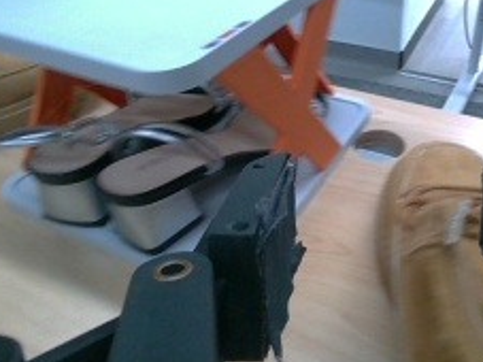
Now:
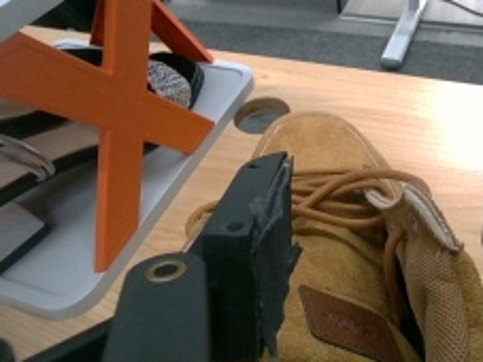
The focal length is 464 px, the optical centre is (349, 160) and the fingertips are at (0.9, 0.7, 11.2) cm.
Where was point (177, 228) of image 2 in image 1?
[310, 233]
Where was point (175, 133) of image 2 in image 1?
[316, 148]
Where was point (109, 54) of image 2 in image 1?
[297, 72]
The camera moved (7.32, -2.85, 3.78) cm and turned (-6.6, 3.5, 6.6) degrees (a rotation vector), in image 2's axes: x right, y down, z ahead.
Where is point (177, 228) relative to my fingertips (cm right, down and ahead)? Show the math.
In image 1: (310, 233)
Lens distortion: small
With the camera's turn undone = (310, 233) rotated by (6.6, -3.5, -6.6) degrees = (288, 185)
Disparity in x = 288 - 177 = 111 px
Pixels from centre = 288 - 349 = -61 px
Depth = (focal length · move right - pixels from centre · move ahead) / disparity = (464 · 7.32 - (-61) · 3.78) / 111 = (3396.48 - (-230.58)) / 111 = 3627.06 / 111 = 32.7 cm
Right of the camera = (x - centre x) · depth / focal length = (177 - 349) · 32.7 / 464 = -12.1 cm
Down from the camera = (y - centre y) · depth / focal length = (228 - 160) · 32.7 / 464 = 4.8 cm
Offset = (right, down, depth) - fingertips = (-12.1, 4.8, 32.7) - (0.9, 0.7, 11.2) = (-13.0, 4.1, 21.5) cm
Would the fingertips close on that exact spot? no
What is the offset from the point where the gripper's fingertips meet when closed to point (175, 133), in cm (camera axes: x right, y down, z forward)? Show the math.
In image 1: (316, 148)
Lens distortion: small
With the camera's turn undone = (316, 148) rotated by (6.6, -3.5, -6.6) degrees = (283, 100)
Disparity in x = 283 - 175 = 108 px
Pixels from centre = 283 - 349 = -66 px
Depth = (focal length · move right - pixels from centre · move ahead) / disparity = (464 · 7.32 - (-66) · 3.78) / 108 = (3396.48 - (-249.48)) / 108 = 3645.96 / 108 = 33.8 cm
Right of the camera = (x - centre x) · depth / focal length = (175 - 349) · 33.8 / 464 = -12.7 cm
Down from the camera = (y - centre y) · depth / focal length = (133 - 160) · 33.8 / 464 = -2.0 cm
Offset = (right, down, depth) - fingertips = (-12.7, -2.0, 33.8) - (0.9, 0.7, 11.2) = (-13.6, -2.7, 22.6) cm
Would the fingertips close on that exact spot? no
